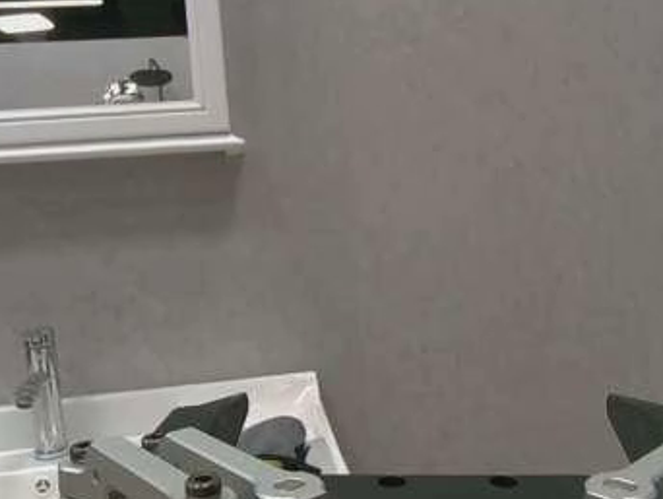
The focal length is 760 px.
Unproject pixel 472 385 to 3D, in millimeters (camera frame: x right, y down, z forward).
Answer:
(248, 238, 1311)

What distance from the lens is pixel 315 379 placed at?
1.24m

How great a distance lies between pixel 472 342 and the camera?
1309mm

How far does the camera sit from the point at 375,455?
4.257 ft

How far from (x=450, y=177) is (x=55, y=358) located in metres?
0.69

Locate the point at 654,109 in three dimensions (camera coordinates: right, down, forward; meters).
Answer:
(0.589, -0.255, 1.326)

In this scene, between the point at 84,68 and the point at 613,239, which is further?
the point at 613,239

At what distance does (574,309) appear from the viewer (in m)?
1.33

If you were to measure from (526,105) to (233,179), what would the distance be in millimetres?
522

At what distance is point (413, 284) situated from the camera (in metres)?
1.29

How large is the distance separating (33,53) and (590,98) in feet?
3.01

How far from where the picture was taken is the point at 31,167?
3.999ft

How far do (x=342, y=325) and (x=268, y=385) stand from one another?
15.7cm

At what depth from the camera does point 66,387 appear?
123.9 centimetres

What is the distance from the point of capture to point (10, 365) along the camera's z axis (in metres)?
1.23

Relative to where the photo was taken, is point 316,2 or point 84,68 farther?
point 316,2

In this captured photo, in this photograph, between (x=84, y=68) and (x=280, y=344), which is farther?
(x=280, y=344)

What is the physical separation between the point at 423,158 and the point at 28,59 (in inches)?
24.96

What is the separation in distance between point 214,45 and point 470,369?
0.68 m

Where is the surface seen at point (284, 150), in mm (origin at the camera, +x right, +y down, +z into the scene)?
(-76, -164, 1261)

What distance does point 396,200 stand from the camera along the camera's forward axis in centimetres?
128.5
